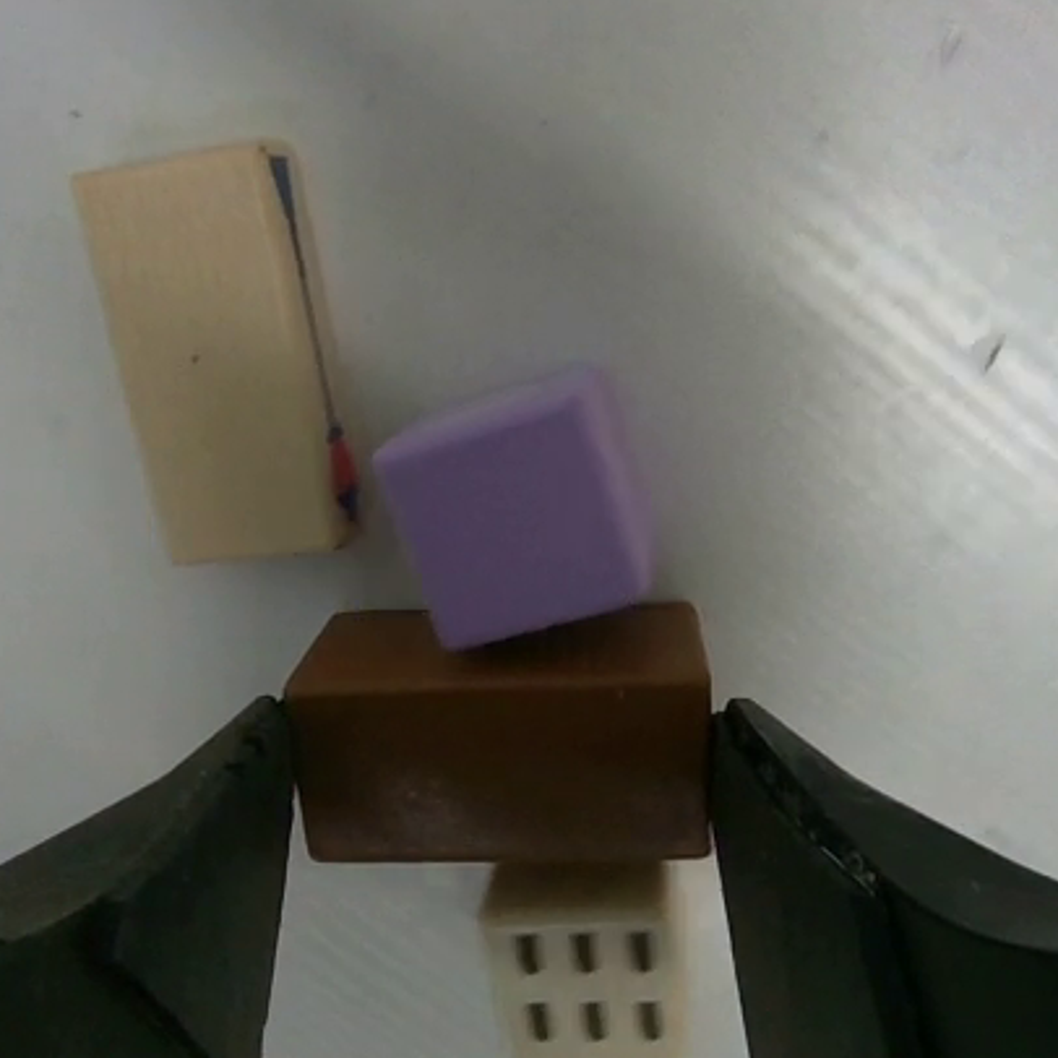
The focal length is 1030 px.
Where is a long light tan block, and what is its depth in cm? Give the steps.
Position in the image: (207, 358)
Endpoints: (179, 153), (254, 558)
Size in the image = √((254 − 179)² + (558 − 153)²) = 412 px
Actual size ≈ 5.9 cm
Depth = focal length × actual size / size in the image = 1030 × 5.9 / 412 = 14.8 cm
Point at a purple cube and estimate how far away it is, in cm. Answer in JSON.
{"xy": [519, 506], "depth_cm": 13.3}
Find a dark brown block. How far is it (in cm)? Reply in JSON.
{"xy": [501, 749], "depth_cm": 14.0}
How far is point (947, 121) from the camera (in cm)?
13.8
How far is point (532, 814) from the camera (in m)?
0.142
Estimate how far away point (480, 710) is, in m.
0.138
